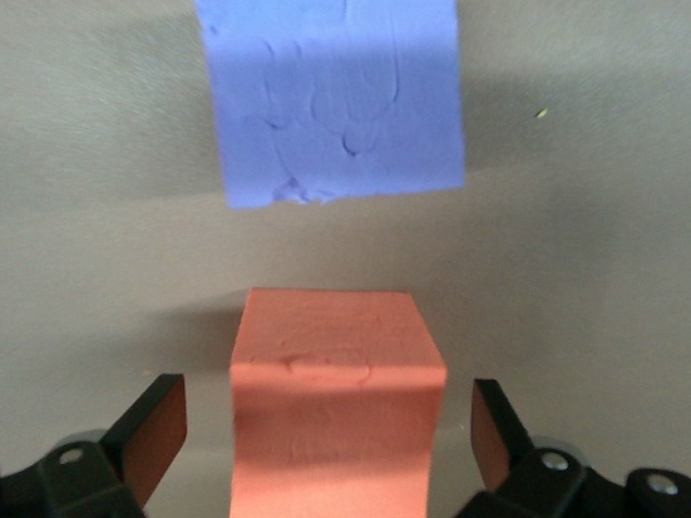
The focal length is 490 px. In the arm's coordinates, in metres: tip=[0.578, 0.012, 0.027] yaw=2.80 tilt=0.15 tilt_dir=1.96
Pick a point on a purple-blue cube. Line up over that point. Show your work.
Purple-blue cube: pixel (331, 73)
Going straight down, the gripper lands at: (329, 406)
Offset right in the image ~ 0.003 m
Offset up in the image ~ 0.106 m
Image right, in the arm's axes = (cos(yaw), sin(yaw)) = (cos(2.80), sin(2.80)) = (-0.942, 0.335)
Image up, in the arm's axes = (-sin(yaw), cos(yaw)) = (-0.335, -0.942)
Move = offset right * image right + offset up * image up = 0.003 * (-0.942, 0.335) + 0.106 * (-0.335, -0.942) = (-0.038, -0.099) m
Target = tip + move = (0.578, 0.012) + (-0.038, -0.099) = (0.540, -0.087) m
Length of the move = sqrt((-0.038)**2 + (-0.099)**2) = 0.106 m
Lined up to begin with (within 0.02 m)? 0.106 >= 0.02, so no
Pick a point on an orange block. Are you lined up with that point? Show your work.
Orange block: pixel (331, 400)
Going straight down, the gripper lands at: (329, 406)
Offset right in the image ~ 0.000 m
Offset up in the image ~ 0.017 m
Image right, in the arm's axes = (cos(yaw), sin(yaw)) = (cos(2.80), sin(2.80)) = (-0.942, 0.335)
Image up, in the arm's axes = (-sin(yaw), cos(yaw)) = (-0.335, -0.942)
Move = offset right * image right + offset up * image up = 0.000 * (-0.942, 0.335) + 0.017 * (-0.335, -0.942) = (-0.006, -0.016) m
Target = tip + move = (0.578, 0.012) + (-0.006, -0.016) = (0.572, -0.004) m
Length of the move = sqrt((-0.006)**2 + (-0.016)**2) = 0.017 m
Lined up (within 0.02 m)? 0.017 < 0.02, so yes
